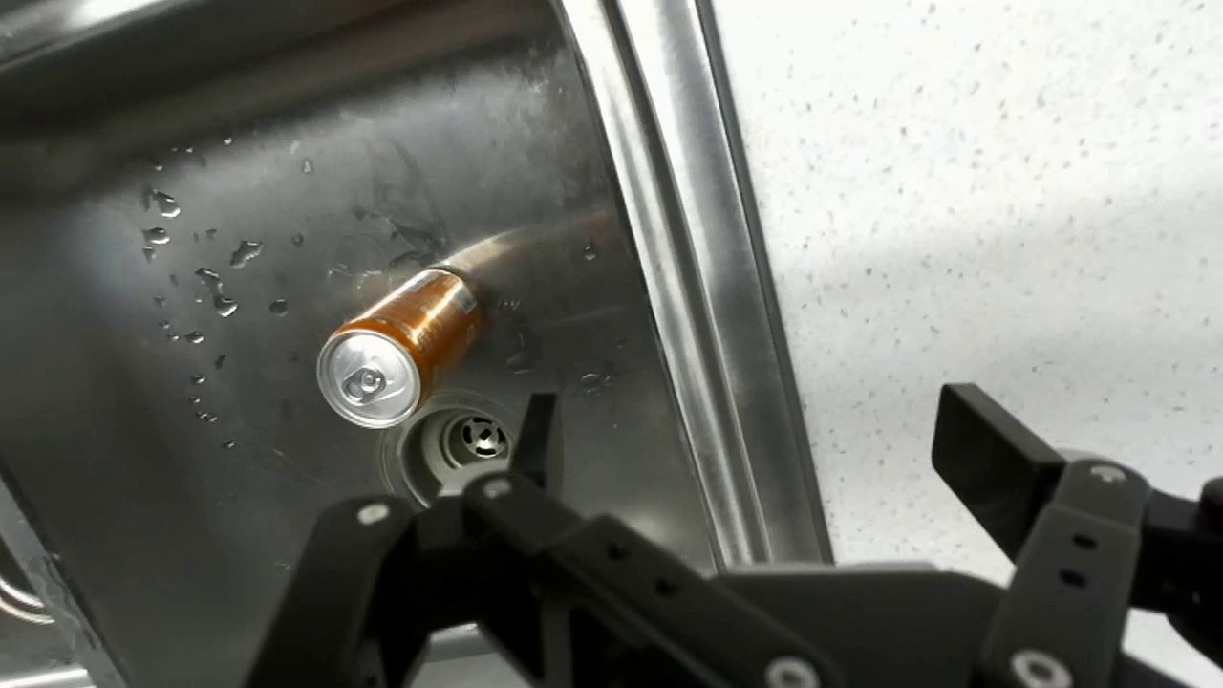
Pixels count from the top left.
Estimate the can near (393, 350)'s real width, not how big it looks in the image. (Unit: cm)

~5.1 centimeters

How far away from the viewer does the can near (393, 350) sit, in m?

~0.345 meters

